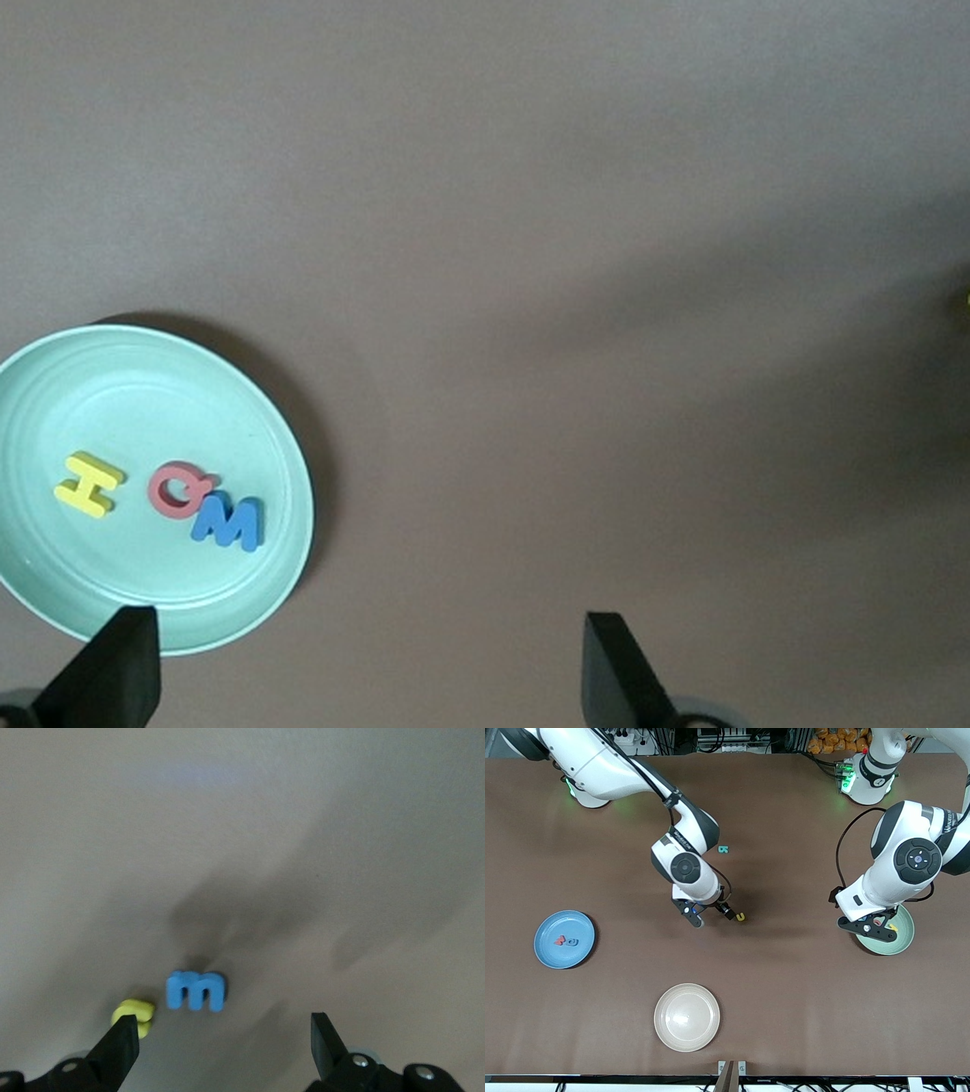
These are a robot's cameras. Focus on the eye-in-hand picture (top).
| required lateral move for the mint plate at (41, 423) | Left. |
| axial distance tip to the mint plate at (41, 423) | 242 mm. |
